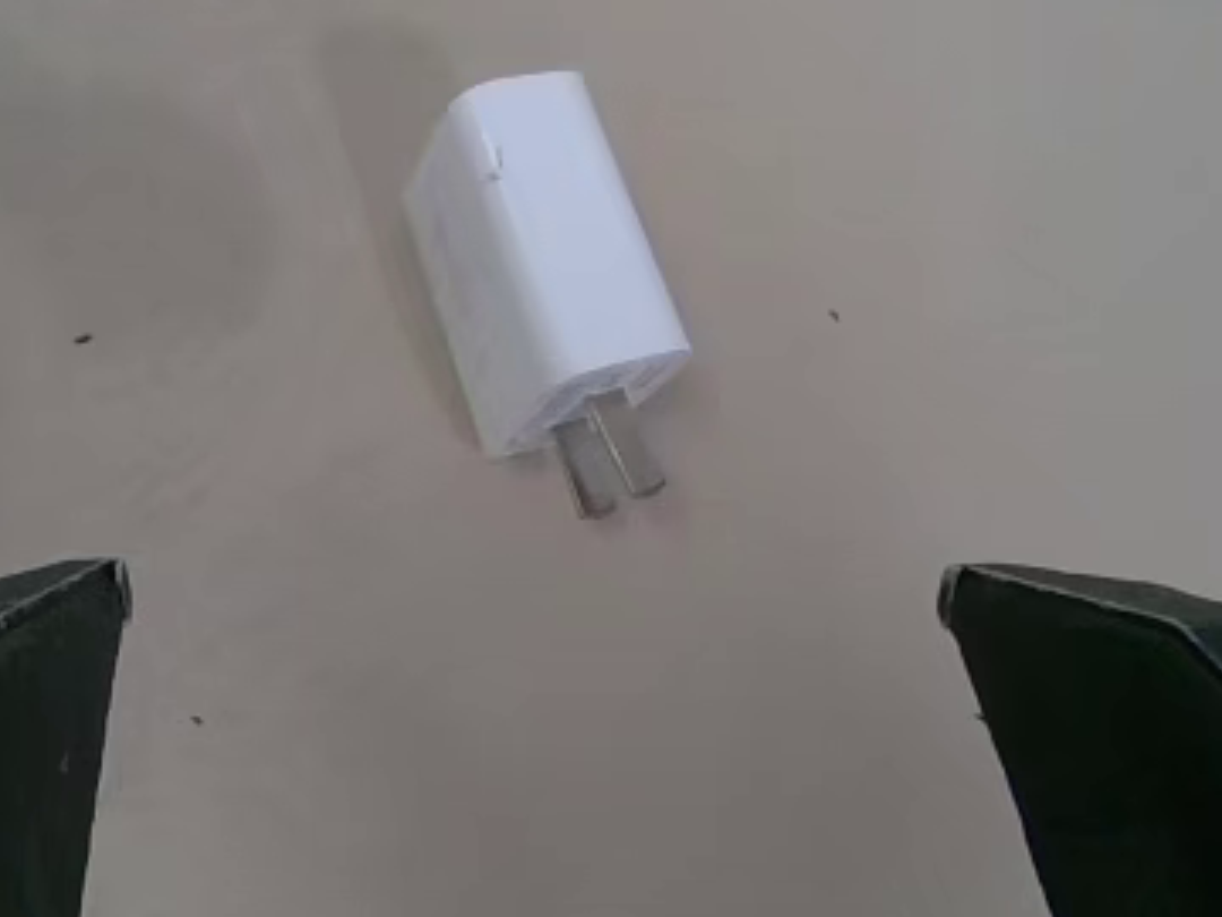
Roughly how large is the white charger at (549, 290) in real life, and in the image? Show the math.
True size ≈ 6.7 cm
Edges: (480, 85), (613, 477)
Size in the image = √((613 - 480)² + (477 - 85)²) = 414 px
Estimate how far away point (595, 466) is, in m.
0.223
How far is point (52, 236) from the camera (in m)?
0.210
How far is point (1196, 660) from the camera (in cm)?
7.3
